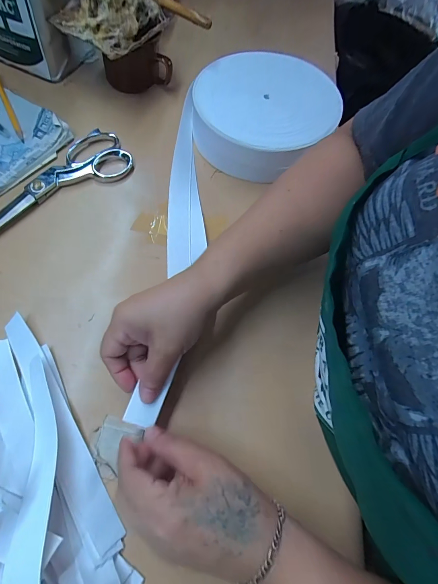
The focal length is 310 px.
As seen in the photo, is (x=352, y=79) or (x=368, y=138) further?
(x=352, y=79)

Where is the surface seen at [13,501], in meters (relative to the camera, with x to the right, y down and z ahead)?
(-0.148, 0.150, 0.199)

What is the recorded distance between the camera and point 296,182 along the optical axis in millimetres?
272

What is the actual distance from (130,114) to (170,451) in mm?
431

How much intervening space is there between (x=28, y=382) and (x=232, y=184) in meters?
0.315

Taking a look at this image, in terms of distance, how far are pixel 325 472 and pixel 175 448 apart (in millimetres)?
129

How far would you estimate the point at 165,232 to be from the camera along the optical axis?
347 millimetres

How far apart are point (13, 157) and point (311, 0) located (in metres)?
0.744

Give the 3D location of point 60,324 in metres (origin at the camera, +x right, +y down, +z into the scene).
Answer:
(-0.158, 0.032, 0.282)

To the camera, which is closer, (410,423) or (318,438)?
(410,423)

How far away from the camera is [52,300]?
29.1cm

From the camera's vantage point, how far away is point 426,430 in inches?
6.20

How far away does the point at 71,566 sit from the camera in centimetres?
19.7

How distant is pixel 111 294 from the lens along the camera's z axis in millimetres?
308

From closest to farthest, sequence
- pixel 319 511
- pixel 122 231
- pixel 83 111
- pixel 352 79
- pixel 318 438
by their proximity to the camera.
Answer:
pixel 319 511
pixel 318 438
pixel 122 231
pixel 83 111
pixel 352 79

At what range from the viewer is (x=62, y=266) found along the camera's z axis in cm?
30.6

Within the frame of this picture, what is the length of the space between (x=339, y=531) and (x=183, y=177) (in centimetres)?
35.4

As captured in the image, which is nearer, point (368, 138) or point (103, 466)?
point (103, 466)

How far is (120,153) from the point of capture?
0.376m

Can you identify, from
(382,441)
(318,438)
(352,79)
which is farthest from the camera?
(352,79)

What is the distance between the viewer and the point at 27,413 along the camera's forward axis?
0.236 m

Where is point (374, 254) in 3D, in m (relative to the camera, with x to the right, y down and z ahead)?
(0.086, -0.022, 0.199)
